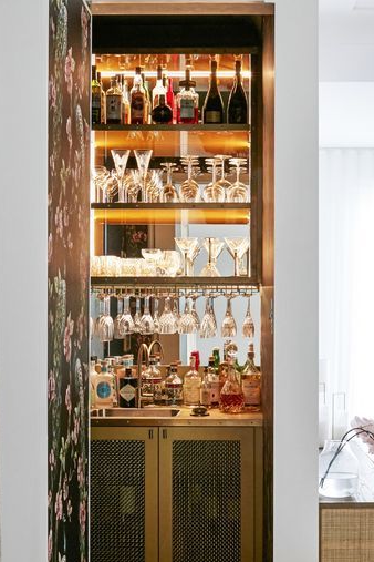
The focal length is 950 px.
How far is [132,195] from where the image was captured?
4234 millimetres

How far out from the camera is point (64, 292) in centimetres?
271

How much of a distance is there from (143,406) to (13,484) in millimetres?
1968

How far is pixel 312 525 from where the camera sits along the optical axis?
309cm

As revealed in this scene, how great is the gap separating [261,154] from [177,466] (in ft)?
4.66

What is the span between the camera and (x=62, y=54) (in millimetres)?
2659

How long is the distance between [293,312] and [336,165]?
5.25 m

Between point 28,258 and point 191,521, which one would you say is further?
point 191,521

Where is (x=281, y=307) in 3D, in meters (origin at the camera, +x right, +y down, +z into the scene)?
(0.31, 0.09, 3.11)

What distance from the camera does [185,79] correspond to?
4299 mm

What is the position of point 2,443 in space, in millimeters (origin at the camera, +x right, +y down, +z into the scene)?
(-465, 411, 2404)

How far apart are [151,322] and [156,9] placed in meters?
1.62

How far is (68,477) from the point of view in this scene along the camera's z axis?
272 cm

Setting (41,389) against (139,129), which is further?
(139,129)

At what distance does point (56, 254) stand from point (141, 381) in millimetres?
1914

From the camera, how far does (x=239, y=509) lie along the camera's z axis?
4058 mm

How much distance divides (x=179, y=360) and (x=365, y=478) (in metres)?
1.12

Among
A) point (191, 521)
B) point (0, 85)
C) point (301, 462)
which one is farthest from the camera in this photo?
point (191, 521)

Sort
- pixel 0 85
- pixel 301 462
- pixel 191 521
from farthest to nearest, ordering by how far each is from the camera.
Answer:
pixel 191 521 > pixel 301 462 > pixel 0 85

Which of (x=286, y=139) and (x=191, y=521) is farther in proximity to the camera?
(x=191, y=521)

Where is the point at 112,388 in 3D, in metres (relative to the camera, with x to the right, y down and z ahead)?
(-0.34, 0.49, 4.31)

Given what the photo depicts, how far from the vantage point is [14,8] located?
242 cm

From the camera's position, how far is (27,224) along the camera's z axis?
243 centimetres
